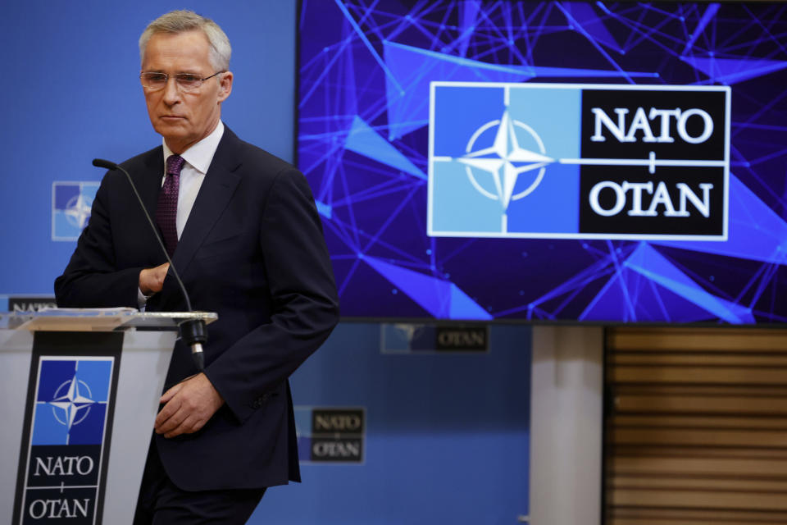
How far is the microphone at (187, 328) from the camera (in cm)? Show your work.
Edges: (100, 158), (205, 365)
True size across the line of sight ≈ 42.9 cm
Size in pixels = √((205 − 100)² + (365 − 158)²) = 232 px
Focal length ≈ 2950 px
Distance from the camera = focal length × true size / size in pixels = 2950 × 42.9 / 232 = 545.5 cm
